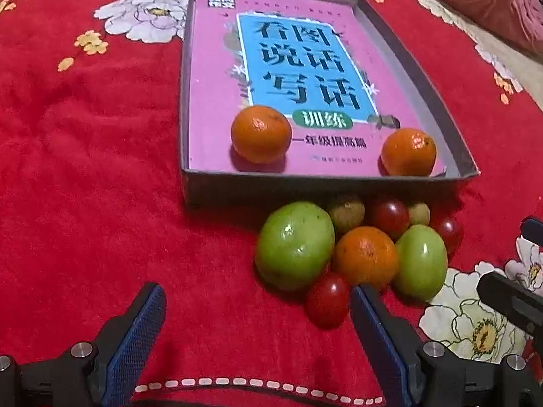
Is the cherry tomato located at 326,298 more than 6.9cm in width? nope
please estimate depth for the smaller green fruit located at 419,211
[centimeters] about 20.0cm
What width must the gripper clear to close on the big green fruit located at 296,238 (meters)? about 0.041m
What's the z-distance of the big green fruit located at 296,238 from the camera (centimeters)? about 16.2cm
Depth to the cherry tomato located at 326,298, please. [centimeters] about 16.3cm
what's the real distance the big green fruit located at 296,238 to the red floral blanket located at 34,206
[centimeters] about 16.8cm
